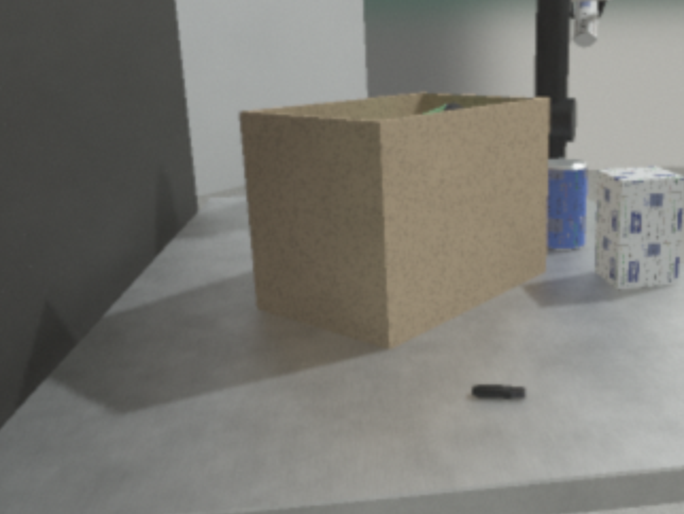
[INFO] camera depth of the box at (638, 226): 818 millimeters
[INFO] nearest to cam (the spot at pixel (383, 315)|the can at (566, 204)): the spot at pixel (383, 315)
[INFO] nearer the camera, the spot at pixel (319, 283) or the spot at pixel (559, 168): the spot at pixel (319, 283)
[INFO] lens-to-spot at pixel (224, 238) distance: 1174 millimeters
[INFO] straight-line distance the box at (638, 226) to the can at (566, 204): 170 millimeters
